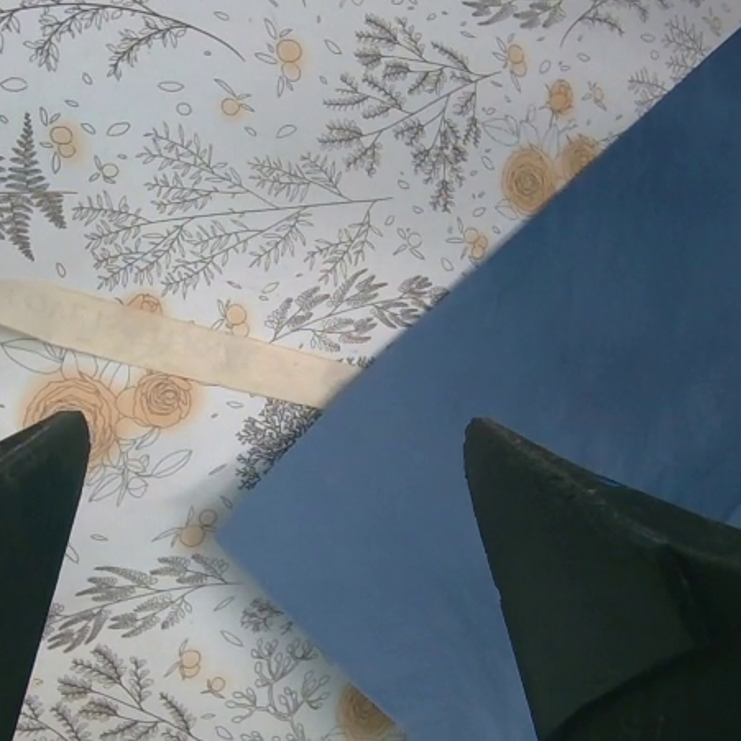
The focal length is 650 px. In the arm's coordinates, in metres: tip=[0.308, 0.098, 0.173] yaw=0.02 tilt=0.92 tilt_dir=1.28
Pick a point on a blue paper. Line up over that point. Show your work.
Blue paper: pixel (638, 331)
Spot straight below the gripper: (152, 388)
Gap right in the image: about 0.303 m
Gap up in the image: about 0.028 m
Image right, in the arm's axes = (cos(yaw), sin(yaw)) = (cos(0.02), sin(0.02)) = (1.000, 0.020)
Image up, in the arm's axes = (-sin(yaw), cos(yaw)) = (-0.020, 1.000)
Move = gap right * image right + gap up * image up = 0.303 * (1.000, 0.020) + 0.028 * (-0.020, 1.000) = (0.302, 0.034) m
Goal = tip + move = (0.308, 0.098) + (0.302, 0.034) = (0.610, 0.132) m
Length of the move = sqrt(0.302^2 + 0.034^2) = 0.304 m
Lined up already (within 0.02 m)? 0.304 >= 0.02, so no
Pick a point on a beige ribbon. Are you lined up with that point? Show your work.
Beige ribbon: pixel (64, 317)
Spot straight below the gripper: (152, 388)
Gap right in the image: about -0.038 m
Gap up in the image: about 0.032 m
Image right, in the arm's axes = (cos(yaw), sin(yaw)) = (cos(0.02), sin(0.02)) = (1.000, 0.020)
Image up, in the arm's axes = (-sin(yaw), cos(yaw)) = (-0.020, 1.000)
Move = gap right * image right + gap up * image up = -0.038 * (1.000, 0.020) + 0.032 * (-0.020, 1.000) = (-0.039, 0.031) m
Goal = tip + move = (0.308, 0.098) + (-0.039, 0.031) = (0.269, 0.129) m
Length of the move = sqrt((-0.039)^2 + 0.031^2) = 0.050 m
Lined up (within 0.02 m)? 0.050 >= 0.02, so no
